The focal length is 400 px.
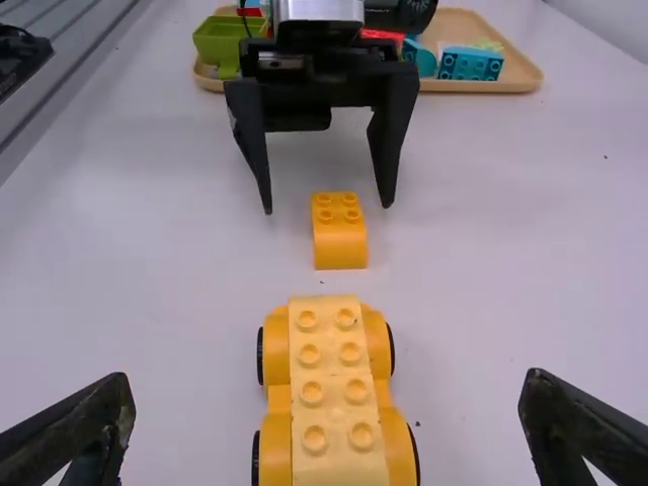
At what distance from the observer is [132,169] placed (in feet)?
1.002

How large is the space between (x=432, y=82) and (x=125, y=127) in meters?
0.298

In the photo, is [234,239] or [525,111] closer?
[234,239]

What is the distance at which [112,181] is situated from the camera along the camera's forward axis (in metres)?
0.295

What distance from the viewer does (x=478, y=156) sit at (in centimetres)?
33.4

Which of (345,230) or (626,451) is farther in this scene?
(345,230)

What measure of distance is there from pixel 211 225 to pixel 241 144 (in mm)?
59

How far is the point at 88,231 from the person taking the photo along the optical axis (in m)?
0.257

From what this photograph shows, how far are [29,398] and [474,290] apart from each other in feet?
0.767

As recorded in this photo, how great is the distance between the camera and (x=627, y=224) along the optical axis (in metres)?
0.279

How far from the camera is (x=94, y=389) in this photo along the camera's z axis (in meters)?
0.081

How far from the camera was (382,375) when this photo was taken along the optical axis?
0.557 feet

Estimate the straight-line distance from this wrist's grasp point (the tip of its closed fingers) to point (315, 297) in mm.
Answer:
87

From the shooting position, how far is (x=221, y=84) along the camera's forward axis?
0.385m

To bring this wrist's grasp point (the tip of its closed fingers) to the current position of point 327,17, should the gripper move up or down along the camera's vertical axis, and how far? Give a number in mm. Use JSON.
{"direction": "up", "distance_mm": 145}

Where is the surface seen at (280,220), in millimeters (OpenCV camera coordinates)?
(-30, -19, 271)

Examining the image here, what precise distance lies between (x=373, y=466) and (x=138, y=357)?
0.422 ft

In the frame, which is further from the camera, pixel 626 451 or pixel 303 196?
pixel 303 196

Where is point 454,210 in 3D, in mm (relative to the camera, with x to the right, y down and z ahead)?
(92, -27, 284)

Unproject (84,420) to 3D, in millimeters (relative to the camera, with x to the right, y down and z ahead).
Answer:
(-47, 34, 77)

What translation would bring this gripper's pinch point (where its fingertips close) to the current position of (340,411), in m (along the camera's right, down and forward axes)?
(0.005, 0.024, 0.046)

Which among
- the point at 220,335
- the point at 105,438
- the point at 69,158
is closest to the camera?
the point at 105,438

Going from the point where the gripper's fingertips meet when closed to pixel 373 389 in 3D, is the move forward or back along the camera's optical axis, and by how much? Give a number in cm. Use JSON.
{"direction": "forward", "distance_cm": 5.3}

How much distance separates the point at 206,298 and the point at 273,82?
13.7cm

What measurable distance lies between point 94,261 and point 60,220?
0.172 ft

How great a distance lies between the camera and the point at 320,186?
0.298 metres

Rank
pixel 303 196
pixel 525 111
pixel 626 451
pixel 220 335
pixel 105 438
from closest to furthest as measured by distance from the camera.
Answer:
pixel 626 451 → pixel 105 438 → pixel 220 335 → pixel 303 196 → pixel 525 111
